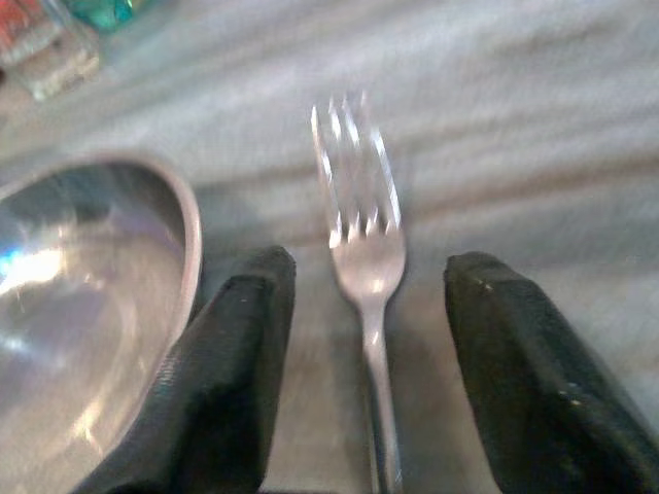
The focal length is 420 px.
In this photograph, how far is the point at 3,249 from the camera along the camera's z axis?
0.517ft

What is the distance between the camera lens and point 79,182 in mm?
153

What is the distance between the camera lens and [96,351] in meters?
0.140

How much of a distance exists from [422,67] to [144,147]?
0.435 feet

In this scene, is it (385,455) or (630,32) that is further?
(630,32)

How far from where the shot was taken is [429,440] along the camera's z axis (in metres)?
0.086

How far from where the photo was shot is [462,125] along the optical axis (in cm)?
13.5

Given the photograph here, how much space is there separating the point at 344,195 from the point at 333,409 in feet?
0.217

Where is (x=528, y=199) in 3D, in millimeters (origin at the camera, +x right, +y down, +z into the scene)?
(54, -12, 114)

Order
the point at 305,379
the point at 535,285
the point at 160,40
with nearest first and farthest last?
the point at 535,285, the point at 305,379, the point at 160,40

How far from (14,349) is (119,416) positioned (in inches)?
2.20

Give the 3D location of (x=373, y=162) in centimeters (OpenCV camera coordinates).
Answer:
(1.4, -2.7, 13.9)

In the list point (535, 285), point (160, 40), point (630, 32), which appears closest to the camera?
point (535, 285)

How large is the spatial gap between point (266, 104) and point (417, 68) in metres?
0.065

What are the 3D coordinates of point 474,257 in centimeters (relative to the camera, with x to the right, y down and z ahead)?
(3.5, 0.4, 10.1)

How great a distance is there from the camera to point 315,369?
0.107 meters

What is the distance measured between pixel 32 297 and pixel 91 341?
3.5 cm

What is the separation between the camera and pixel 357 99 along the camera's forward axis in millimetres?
160

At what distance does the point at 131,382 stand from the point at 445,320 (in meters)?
0.096

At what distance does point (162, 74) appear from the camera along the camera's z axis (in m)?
0.244

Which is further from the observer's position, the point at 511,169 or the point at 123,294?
the point at 123,294

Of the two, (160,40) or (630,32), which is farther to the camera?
(160,40)

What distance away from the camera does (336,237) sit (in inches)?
4.96
